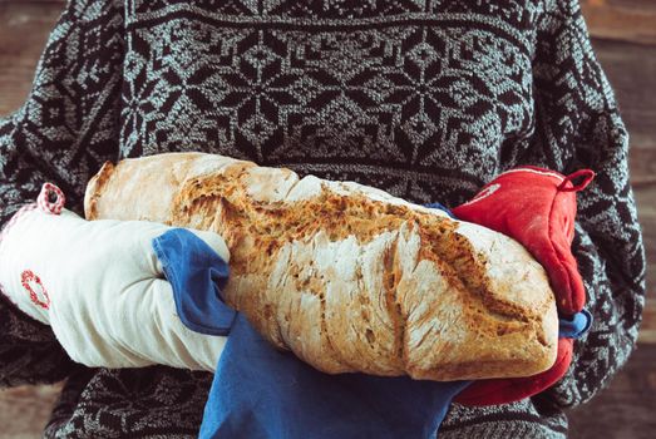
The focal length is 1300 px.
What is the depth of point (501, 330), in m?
0.915
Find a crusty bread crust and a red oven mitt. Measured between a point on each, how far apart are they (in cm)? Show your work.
Crusty bread crust: at (349, 270), depth ≈ 94.5 cm
Red oven mitt: at (548, 243), depth ≈ 96.2 cm
Difference in the image plane ≈ 14.8 cm
Depth difference = 96.2 - 94.5 = 1.7 cm
Distance = √(difference in the image plane² + depth difference²) = √(14.8² + 1.7²) = 14.9 cm
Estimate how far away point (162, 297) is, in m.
0.975
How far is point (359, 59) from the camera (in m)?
1.262
